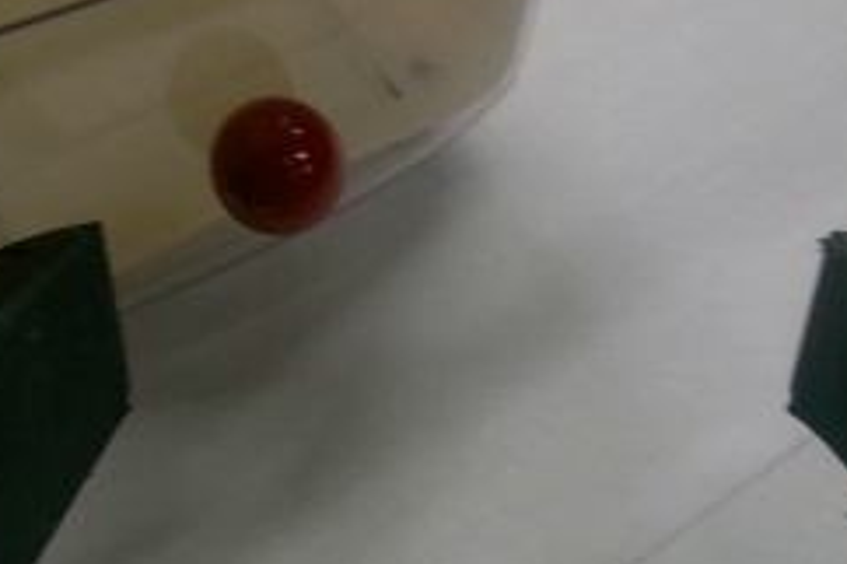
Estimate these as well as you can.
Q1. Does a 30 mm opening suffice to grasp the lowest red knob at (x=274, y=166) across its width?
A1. yes

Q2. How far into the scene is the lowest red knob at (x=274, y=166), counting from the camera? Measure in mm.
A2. It's 94 mm away.

